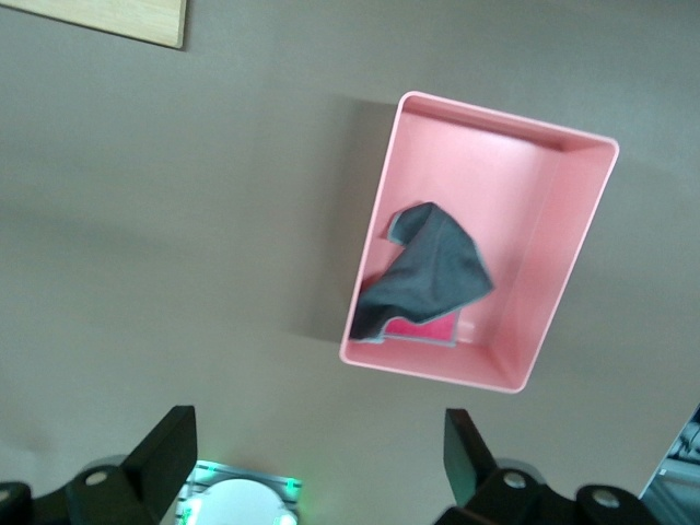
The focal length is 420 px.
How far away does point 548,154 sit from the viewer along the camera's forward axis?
0.55 m

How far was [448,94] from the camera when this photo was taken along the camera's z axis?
0.52m

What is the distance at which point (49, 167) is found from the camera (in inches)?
21.38

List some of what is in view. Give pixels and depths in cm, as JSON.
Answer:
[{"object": "cloth", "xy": [432, 268], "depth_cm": 57.6}, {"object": "bin", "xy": [547, 252], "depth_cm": 54.2}]

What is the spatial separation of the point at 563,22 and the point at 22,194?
2.347ft

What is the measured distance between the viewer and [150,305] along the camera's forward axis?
0.60 meters

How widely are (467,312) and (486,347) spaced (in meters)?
0.07

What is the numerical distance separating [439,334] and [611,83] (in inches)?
15.42

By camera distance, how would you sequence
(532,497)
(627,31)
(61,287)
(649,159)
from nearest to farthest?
(532,497) → (627,31) → (649,159) → (61,287)

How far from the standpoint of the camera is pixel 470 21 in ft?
1.63

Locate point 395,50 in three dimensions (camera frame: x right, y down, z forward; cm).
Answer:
(5.1, -25.6, 50.5)

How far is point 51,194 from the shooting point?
554 mm

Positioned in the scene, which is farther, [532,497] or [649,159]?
[649,159]

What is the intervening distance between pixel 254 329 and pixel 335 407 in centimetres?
17.9

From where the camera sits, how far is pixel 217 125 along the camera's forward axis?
530 mm

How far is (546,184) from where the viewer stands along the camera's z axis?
0.56m

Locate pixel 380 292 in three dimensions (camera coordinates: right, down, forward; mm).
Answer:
(38, 39, 587)

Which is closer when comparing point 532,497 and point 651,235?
point 532,497
